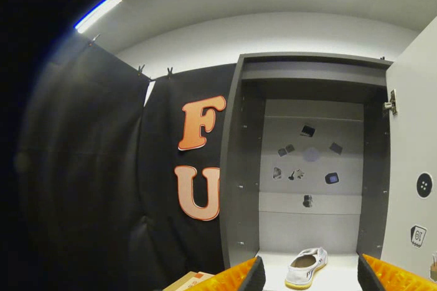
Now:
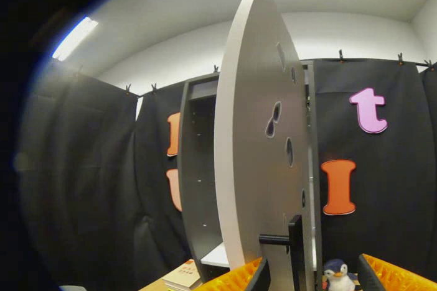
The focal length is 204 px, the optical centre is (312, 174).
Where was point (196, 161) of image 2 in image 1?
[238, 159]
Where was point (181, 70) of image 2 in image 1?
[201, 57]
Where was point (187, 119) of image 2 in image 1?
[237, 105]
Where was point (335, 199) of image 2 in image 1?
hidden
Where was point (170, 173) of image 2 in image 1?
[179, 169]
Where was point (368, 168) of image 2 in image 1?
hidden
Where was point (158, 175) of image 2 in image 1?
[164, 171]
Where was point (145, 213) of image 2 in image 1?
[144, 213]
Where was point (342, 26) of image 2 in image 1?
[376, 33]
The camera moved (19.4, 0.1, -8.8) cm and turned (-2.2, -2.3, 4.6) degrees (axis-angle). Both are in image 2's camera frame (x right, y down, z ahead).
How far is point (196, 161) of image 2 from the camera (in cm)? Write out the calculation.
Same point in image 1: (238, 159)
Lens distortion: too large to triangulate
Depth: about 53.9 cm
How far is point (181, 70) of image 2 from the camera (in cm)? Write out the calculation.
Same point in image 1: (201, 57)
Lens distortion: too large to triangulate
Depth: about 106.1 cm
